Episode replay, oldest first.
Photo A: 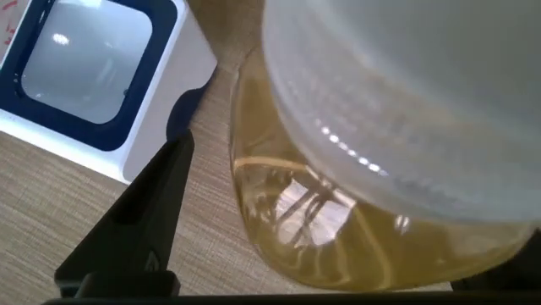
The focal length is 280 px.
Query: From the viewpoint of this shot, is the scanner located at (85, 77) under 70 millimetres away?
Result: nope
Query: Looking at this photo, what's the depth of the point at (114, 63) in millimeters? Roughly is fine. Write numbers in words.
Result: one hundred forty-six millimetres
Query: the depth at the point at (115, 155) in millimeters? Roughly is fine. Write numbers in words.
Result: one hundred thirty-three millimetres
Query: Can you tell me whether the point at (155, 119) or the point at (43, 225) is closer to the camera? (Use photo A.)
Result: the point at (155, 119)
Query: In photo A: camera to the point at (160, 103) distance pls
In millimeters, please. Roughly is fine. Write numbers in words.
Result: one hundred forty-five millimetres
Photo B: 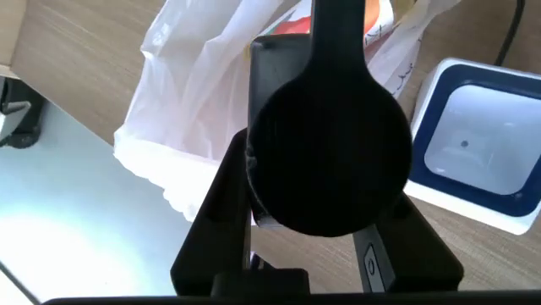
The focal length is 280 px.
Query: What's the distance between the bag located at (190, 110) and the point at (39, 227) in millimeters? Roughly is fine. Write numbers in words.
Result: one thousand eight hundred forty-seven millimetres
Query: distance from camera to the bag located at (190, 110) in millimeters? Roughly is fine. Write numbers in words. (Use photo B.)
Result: two hundred ninety-three millimetres
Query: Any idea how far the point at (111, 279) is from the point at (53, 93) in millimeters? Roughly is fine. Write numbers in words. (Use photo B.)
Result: one thousand two hundred seventy-six millimetres
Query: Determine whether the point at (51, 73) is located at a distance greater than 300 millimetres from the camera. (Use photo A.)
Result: nope
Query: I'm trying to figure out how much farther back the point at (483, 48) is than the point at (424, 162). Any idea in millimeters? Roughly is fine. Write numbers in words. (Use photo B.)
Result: thirty-three millimetres
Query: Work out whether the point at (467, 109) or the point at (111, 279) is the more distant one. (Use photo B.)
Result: the point at (111, 279)
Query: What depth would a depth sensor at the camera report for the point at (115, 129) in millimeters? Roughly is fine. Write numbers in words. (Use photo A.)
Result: one hundred thirty-six millimetres
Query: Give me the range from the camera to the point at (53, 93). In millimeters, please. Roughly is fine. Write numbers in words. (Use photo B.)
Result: four hundred thirty-four millimetres
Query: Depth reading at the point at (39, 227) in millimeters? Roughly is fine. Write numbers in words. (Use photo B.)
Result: one thousand five hundred seventy-five millimetres
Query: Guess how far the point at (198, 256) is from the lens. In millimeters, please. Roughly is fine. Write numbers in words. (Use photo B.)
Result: seventy-two millimetres
